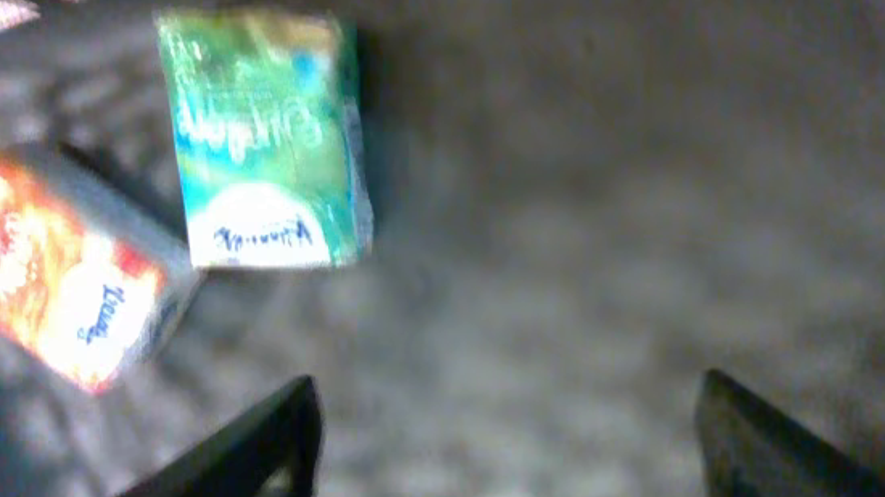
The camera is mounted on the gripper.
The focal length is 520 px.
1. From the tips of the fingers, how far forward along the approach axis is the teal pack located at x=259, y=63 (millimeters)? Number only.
73
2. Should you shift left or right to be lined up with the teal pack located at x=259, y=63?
left
